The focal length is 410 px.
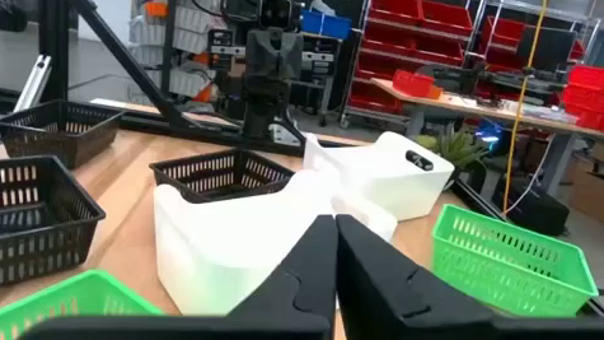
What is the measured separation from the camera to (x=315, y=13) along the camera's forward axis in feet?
13.835

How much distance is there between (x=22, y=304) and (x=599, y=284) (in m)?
2.757

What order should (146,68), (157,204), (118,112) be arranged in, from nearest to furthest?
(157,204) < (118,112) < (146,68)

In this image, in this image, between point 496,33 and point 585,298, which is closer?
point 585,298

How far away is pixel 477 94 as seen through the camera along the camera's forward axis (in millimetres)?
3408

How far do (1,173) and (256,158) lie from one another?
288mm

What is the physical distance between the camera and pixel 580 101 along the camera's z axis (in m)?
2.585

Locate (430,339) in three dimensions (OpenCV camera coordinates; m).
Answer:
(0.015, 0.020, 0.050)

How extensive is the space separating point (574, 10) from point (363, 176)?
5352 mm

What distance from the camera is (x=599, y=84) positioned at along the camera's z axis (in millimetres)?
2525

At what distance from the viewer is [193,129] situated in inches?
28.69

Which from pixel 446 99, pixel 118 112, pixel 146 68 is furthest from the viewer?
pixel 146 68

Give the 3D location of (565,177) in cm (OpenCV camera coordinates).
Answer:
(221.2, 6.2, 347.5)

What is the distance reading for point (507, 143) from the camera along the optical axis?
404.8 centimetres

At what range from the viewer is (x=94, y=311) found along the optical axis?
0.873 ft

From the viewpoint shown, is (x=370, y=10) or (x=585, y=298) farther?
(x=370, y=10)

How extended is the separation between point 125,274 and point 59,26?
1.650ft

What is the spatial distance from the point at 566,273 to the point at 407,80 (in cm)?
227.2

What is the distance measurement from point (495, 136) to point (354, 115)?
1489 millimetres

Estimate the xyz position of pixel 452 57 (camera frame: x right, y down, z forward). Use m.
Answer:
(1.625, -1.217, 4.445)

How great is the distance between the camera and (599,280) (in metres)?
2.313

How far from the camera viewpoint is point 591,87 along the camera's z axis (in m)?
2.540

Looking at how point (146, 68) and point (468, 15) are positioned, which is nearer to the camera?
point (146, 68)
